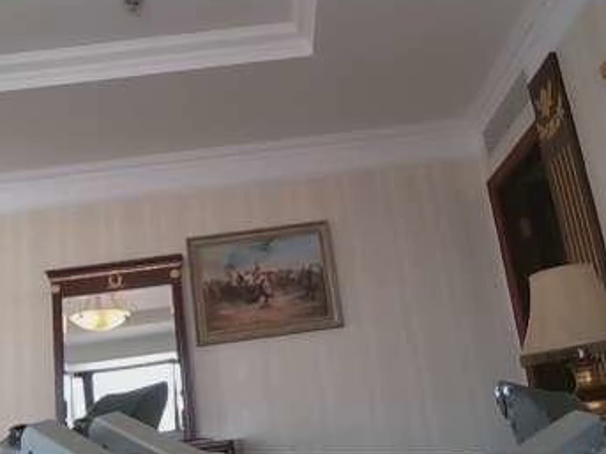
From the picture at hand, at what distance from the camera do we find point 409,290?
3.83 m

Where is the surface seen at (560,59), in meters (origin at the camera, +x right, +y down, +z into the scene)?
(1.075, -0.700, 2.885)

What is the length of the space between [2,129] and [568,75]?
263.9 centimetres

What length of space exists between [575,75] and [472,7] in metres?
0.53

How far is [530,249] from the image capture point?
3.75 meters

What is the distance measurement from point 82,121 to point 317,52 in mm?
1231

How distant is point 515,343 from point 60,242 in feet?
8.45

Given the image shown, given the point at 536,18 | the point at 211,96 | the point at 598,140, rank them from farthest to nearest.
the point at 211,96 > the point at 536,18 > the point at 598,140

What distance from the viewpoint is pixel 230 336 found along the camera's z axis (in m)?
3.74

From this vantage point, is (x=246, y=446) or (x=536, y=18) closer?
(x=536, y=18)

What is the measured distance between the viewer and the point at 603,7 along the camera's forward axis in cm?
249.2

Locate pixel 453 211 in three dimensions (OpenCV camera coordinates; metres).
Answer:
(0.859, -0.091, 3.964)

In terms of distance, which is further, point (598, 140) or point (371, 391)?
point (371, 391)

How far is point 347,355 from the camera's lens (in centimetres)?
372.7

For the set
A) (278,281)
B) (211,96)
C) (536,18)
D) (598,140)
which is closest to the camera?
(598,140)

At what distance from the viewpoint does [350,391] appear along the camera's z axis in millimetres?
3675

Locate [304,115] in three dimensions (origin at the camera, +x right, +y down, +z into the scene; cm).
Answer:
(1.0, -60.2, 375.1)

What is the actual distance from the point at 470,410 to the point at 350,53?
1950 millimetres

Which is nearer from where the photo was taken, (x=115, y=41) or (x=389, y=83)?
(x=115, y=41)

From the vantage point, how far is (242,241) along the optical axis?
153.11 inches

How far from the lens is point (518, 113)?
11.175ft

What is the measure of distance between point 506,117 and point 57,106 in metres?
2.23

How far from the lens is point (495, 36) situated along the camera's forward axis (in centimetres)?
321.6
